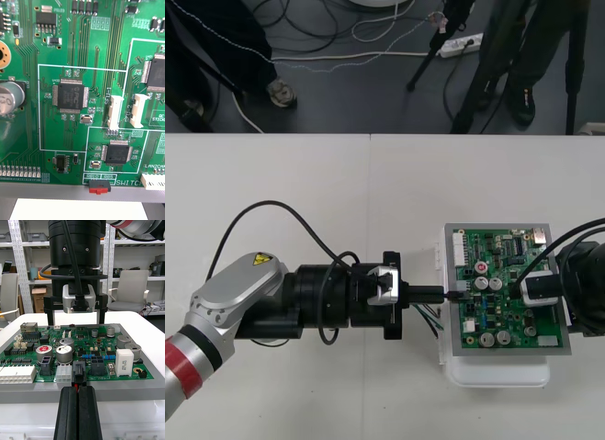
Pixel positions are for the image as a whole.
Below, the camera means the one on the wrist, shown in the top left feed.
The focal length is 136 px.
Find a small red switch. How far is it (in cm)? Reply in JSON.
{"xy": [100, 187], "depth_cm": 6.2}
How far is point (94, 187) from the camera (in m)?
0.062
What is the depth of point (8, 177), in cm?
6.5
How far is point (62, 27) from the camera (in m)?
0.045
